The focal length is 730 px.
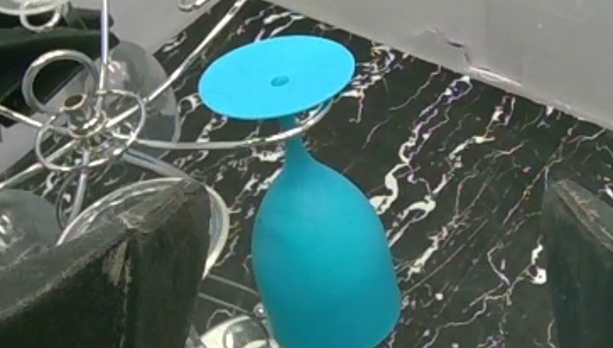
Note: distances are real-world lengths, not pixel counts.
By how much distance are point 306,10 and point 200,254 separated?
837 millimetres

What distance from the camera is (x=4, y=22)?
1.491 feet

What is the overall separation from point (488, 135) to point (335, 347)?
15.95 inches

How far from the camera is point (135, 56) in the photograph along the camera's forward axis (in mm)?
510

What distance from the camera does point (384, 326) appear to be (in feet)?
1.381

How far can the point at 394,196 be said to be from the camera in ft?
2.380

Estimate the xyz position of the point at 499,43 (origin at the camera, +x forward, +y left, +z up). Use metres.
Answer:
(0.767, -0.209, 0.142)

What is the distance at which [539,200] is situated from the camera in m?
0.683

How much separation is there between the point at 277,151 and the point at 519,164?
10.06 inches

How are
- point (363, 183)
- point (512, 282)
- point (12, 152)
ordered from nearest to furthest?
point (512, 282) < point (363, 183) < point (12, 152)

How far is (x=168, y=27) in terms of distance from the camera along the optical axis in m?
0.974

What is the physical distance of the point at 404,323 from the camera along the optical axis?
25.01 inches

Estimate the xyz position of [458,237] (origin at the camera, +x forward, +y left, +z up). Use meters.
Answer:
(0.677, -0.143, -0.059)

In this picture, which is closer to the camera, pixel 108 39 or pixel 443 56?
pixel 108 39

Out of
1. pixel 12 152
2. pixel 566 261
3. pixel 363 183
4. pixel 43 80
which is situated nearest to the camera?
pixel 566 261

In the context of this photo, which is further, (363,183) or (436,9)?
(436,9)

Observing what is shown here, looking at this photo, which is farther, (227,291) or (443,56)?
(443,56)

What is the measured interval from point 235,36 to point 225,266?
0.352m

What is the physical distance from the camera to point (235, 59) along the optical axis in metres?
0.372

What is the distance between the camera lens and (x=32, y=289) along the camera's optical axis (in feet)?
0.307

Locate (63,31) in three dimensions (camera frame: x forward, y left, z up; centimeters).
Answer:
(46.2, 14.6, 8.8)

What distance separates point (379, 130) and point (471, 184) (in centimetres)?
12.6

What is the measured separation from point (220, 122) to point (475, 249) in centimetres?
33.4
